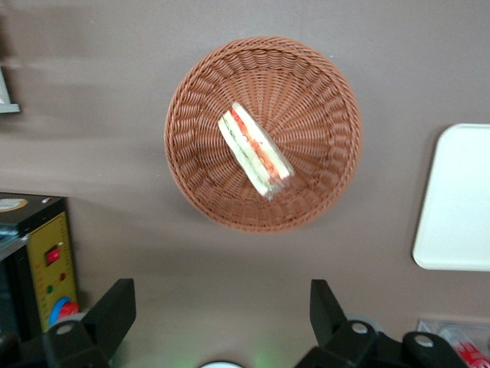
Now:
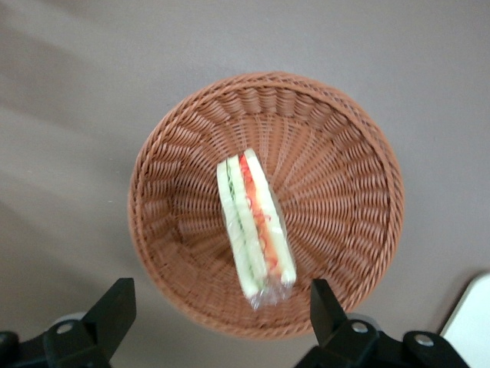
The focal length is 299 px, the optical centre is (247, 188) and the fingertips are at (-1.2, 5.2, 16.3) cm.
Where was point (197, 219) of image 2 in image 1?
[219, 165]
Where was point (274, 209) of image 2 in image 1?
[263, 136]
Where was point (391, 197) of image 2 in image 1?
[345, 98]
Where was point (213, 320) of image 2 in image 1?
[255, 227]
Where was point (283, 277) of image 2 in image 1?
[281, 175]
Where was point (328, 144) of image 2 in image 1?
[289, 77]
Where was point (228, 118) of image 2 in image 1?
[212, 86]
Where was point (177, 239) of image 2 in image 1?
[211, 184]
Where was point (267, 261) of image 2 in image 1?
[268, 170]
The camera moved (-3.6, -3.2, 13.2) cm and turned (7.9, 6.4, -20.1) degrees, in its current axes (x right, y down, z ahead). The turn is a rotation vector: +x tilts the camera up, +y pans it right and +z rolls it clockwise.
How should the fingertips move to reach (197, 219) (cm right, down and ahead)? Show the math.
In image 1: (219, 165)
Lens distortion: small
With the camera's turn undone = (219, 165) rotated by (-7.9, -6.4, 20.1) degrees = (188, 191)
Disparity in y = 191 - 219 = -28 px
Pixels from centre = 191 - 188 = 3 px
Depth = (focal length * move down - pixels from centre * move ahead) / disparity = (299 * (-3.2) - 3 * 13.2) / (-28) = (-956.8 - 39.6) / (-28) = -996.4 / (-28) = 35.6 cm
Right of the camera = (x - centre x) * depth / focal length = (197 - 247) * 35.6 / 299 = -6.0 cm
Down from the camera = (y - centre y) * depth / focal length = (219 - 188) * 35.6 / 299 = 3.7 cm
From the fingertips = (right, down, depth) - fingertips = (-6.0, 3.7, 35.6) - (-1.2, 5.2, 16.3) = (-4.8, -1.5, 19.3) cm
Between the fingers? no
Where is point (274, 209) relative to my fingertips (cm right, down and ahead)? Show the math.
In image 1: (263, 136)
Lens distortion: small
With the camera's turn undone = (263, 136) rotated by (-7.9, -6.4, 20.1) degrees = (240, 180)
Disparity in x = 240 - 274 = -34 px
Pixels from centre = 240 - 247 = -7 px
Depth = (focal length * move right - pixels from centre * move ahead) / disparity = (299 * (-3.6) - (-7) * 13.2) / (-34) = (-1076.4 - (-92.4)) / (-34) = -984 / (-34) = 28.9 cm
Right of the camera = (x - centre x) * depth / focal length = (274 - 247) * 28.9 / 299 = 2.6 cm
Down from the camera = (y - centre y) * depth / focal length = (209 - 188) * 28.9 / 299 = 2.0 cm
From the fingertips = (right, down, depth) - fingertips = (2.6, 2.0, 28.9) - (-1.2, 5.2, 16.3) = (3.8, -3.2, 12.6) cm
Between the fingers? no
